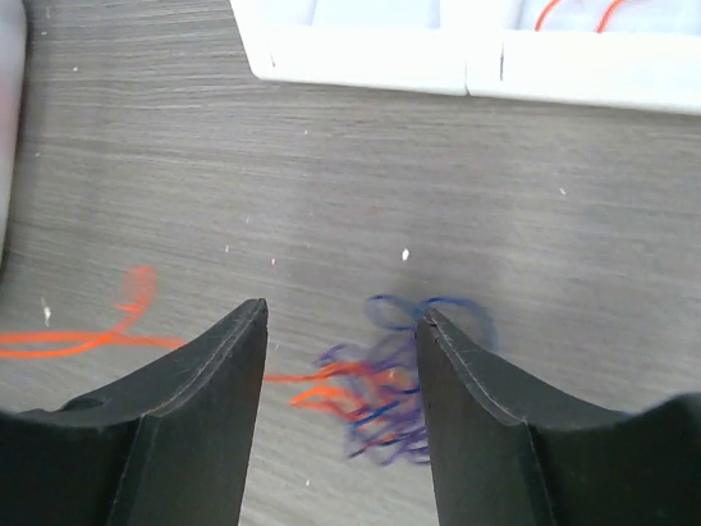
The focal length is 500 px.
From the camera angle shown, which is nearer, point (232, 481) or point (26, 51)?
point (232, 481)

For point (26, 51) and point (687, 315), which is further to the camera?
point (26, 51)

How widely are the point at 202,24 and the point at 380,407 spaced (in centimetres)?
27.1

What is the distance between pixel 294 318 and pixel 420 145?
0.385 feet

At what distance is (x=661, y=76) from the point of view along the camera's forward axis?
0.19 m

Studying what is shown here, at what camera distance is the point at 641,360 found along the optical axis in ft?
0.71

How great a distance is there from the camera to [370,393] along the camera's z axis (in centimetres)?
26.2

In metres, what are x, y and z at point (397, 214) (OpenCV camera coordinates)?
(0.025, -0.026, 0.265)

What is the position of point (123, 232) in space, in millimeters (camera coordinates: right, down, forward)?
(-157, -21, 343)

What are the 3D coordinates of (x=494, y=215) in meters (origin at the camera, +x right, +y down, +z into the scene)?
(0.070, -0.023, 0.245)

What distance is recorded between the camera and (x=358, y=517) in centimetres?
25.9

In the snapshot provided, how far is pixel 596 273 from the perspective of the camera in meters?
0.23

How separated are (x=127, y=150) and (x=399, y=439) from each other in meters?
0.27

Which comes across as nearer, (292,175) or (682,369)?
(682,369)

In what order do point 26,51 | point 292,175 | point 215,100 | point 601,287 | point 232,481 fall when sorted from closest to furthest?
point 232,481 → point 601,287 → point 292,175 → point 215,100 → point 26,51

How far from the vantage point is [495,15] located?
19.9 centimetres

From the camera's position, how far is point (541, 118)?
24.0cm

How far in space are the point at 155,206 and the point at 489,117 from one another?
0.22 meters

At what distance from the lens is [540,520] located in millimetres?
61

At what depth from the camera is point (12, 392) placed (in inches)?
14.73

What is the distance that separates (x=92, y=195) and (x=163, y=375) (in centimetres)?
31.7

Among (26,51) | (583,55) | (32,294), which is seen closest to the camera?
(583,55)

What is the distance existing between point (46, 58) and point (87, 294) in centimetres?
20.0
